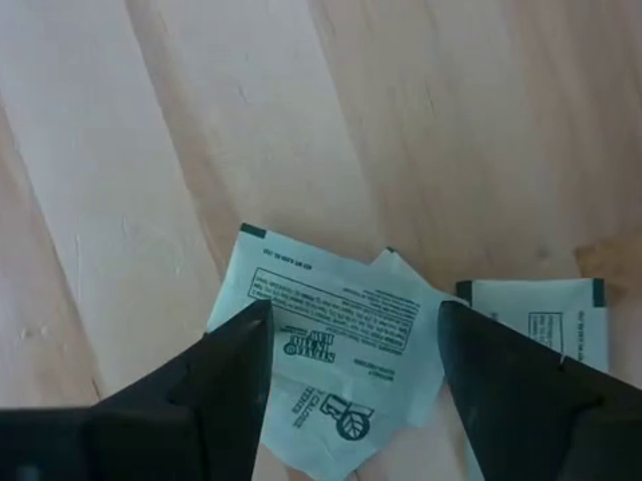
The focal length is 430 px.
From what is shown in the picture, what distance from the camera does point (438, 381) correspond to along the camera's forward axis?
0.111 m

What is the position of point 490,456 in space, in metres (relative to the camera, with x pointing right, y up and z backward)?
(0.032, -0.041, -0.082)

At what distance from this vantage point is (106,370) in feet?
0.409

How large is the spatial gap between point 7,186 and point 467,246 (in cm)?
12.9

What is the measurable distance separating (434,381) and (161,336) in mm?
76

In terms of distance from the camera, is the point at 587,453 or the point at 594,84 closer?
the point at 587,453

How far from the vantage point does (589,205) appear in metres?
0.108

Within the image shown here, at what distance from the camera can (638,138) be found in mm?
105

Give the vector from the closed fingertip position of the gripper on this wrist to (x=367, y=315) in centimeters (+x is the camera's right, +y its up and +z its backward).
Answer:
(0.2, 0.1, -0.2)

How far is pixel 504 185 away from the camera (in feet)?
0.358

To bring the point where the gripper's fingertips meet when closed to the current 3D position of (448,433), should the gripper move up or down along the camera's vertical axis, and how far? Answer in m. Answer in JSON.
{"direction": "down", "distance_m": 0.032}

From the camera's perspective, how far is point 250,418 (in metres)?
0.084

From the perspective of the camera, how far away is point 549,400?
0.209ft

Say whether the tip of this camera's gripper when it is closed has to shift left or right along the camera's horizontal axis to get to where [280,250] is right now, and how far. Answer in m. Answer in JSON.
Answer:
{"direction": "left", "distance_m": 0.020}

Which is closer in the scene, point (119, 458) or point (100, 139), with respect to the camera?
point (119, 458)

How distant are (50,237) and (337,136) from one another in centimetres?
8.7

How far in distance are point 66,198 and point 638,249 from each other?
152 millimetres

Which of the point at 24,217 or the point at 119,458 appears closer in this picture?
the point at 119,458

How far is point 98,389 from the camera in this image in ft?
0.411

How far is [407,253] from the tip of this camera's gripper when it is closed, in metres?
0.022

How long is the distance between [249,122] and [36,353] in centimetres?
9.3

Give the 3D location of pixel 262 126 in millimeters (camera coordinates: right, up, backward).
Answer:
(-15, 30, -114)

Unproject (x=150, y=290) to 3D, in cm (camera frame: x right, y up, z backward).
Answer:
(-4.8, -1.4, -12.1)

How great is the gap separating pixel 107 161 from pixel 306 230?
0.059 m

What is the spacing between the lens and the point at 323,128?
0.112 meters
